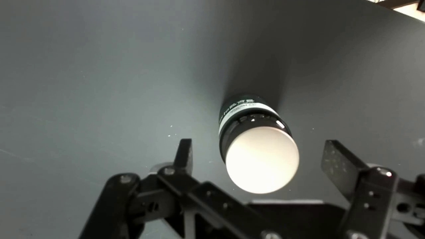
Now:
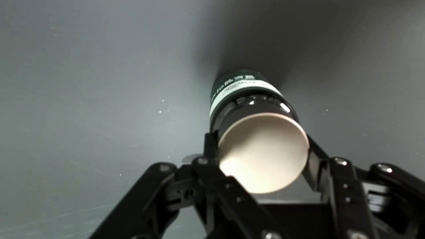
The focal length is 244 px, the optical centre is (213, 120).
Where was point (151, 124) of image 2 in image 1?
[164, 146]
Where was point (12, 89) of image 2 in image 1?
[47, 119]
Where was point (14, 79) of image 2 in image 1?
[50, 111]
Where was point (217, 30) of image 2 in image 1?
[220, 63]
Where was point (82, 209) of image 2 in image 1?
hidden
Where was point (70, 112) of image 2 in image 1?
[95, 137]
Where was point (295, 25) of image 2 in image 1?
[284, 57]
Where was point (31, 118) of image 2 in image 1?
[61, 143]
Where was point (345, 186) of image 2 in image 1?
on the gripper
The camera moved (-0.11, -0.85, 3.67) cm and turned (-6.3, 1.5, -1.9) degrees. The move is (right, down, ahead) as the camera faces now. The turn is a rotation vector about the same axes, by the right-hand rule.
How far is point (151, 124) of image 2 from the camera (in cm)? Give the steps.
In image 1: (164, 146)
Lens distortion: small
Without the rotation = (164, 146) rotated by (6.3, -1.5, 1.9) degrees = (157, 117)
Disparity in y = 117 - 124 = -7 px, too small to triangulate
Depth by eye ~ 26.5 cm
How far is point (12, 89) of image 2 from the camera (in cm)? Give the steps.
In image 1: (47, 119)
Lens distortion: small
Without the rotation = (47, 119) rotated by (6.3, -1.5, 1.9) degrees = (37, 86)
Disparity in x = 37 - 12 = 25 px
Pixels from centre = 37 - 213 = -176 px
Depth = (focal length * move right - pixels from centre * move ahead) / disparity = (244 * (-0.11) - (-176) * 3.67) / 25 = (-26.84 - (-645.92)) / 25 = 619.08 / 25 = 24.8 cm
